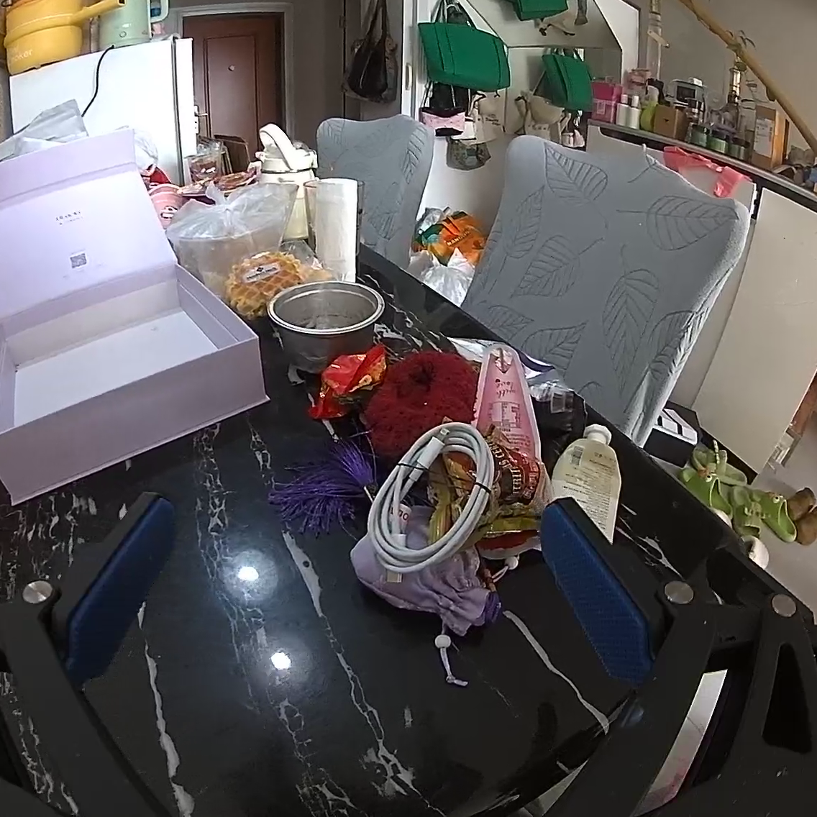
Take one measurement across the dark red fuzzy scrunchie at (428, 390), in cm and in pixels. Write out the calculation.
True span ≈ 8.3 cm
Opposite edges: (366, 426), (476, 371)
Span in pixels = √((476 − 366)² + (426 − 371)²) = 123 px
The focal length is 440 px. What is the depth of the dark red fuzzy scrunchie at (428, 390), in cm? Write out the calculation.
Distance = focal length × true span ÷ span in pixels = 440 × 8.3 ÷ 123 = 29.7 cm
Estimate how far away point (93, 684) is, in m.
0.148
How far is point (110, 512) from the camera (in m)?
0.245
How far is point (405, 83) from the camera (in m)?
1.745
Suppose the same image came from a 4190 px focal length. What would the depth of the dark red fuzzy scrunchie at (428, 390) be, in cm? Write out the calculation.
Distance = focal length × true span ÷ span in pixels = 4190 × 8.3 ÷ 123 = 282.7 cm
